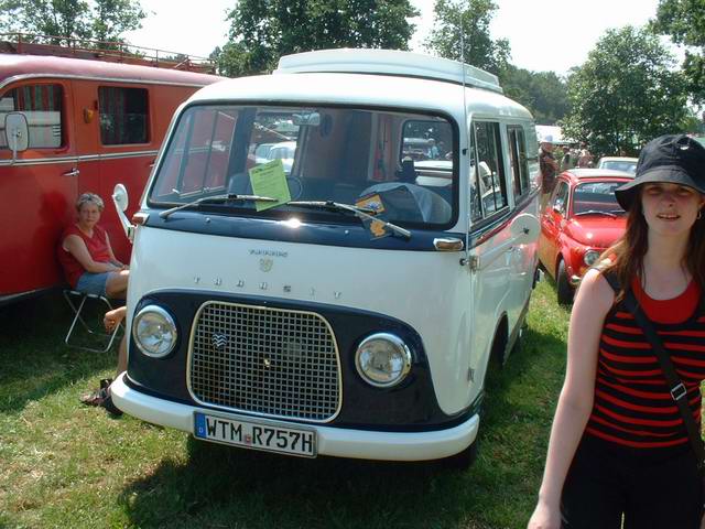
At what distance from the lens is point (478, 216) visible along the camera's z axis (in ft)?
14.5

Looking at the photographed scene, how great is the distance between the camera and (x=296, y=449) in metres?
3.78

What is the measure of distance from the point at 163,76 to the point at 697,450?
7550 millimetres

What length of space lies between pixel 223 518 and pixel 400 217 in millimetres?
1804

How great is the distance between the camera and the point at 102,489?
14.2ft

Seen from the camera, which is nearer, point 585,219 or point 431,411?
point 431,411

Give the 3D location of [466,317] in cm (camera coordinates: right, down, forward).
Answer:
(57, 27, 394)

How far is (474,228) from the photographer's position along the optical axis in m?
4.21

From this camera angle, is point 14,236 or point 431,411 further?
point 14,236

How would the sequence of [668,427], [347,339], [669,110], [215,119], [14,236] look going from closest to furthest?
[668,427] → [347,339] → [215,119] → [14,236] → [669,110]

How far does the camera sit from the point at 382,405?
376 cm

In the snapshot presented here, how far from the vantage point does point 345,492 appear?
14.3 feet

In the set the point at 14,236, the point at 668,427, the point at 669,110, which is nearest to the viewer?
the point at 668,427

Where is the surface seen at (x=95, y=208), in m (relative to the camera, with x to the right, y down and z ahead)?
(-2.28, -0.49, 6.92)

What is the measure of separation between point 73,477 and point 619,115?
88.3ft

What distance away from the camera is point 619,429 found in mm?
2428

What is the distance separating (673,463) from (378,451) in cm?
161

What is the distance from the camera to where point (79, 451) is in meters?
4.82

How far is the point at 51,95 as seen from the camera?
7.04 metres

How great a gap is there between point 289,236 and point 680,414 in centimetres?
210

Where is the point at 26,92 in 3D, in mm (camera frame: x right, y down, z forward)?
(-2814, -1490, 6750)

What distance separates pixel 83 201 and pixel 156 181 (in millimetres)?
2665

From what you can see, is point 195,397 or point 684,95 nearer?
point 195,397
